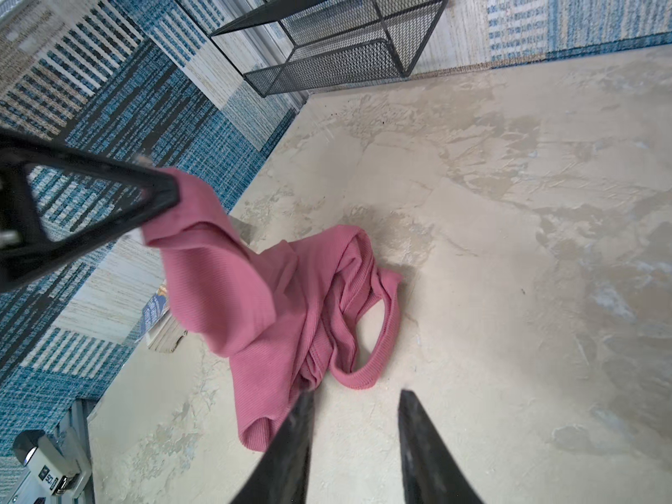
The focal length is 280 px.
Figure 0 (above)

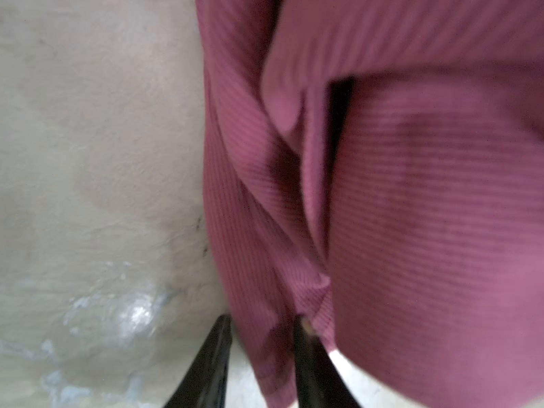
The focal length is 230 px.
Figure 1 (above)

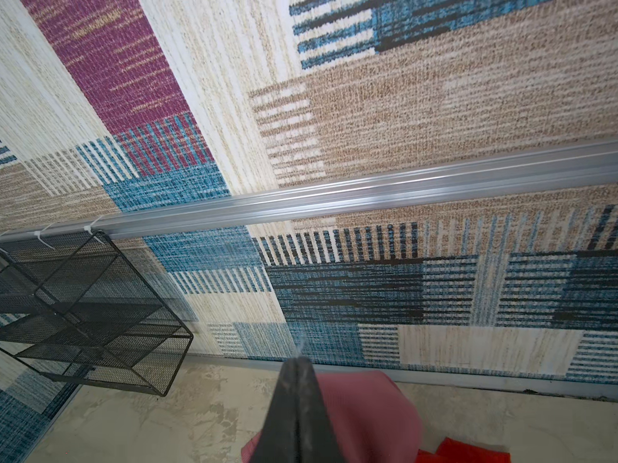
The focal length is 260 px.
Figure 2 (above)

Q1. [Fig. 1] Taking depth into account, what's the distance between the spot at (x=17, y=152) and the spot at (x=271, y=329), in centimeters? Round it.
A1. Roughly 11 centimeters

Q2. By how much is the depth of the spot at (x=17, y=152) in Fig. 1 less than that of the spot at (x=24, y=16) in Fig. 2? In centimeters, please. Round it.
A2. 19 centimeters

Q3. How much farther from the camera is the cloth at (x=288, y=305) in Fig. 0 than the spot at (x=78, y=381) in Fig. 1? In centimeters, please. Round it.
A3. 17 centimeters

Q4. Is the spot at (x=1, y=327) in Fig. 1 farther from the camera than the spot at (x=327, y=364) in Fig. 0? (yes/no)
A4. No

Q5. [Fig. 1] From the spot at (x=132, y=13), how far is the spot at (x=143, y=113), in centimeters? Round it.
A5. Roughly 4 centimeters

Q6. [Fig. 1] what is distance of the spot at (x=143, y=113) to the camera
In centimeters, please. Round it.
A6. Roughly 9 centimeters

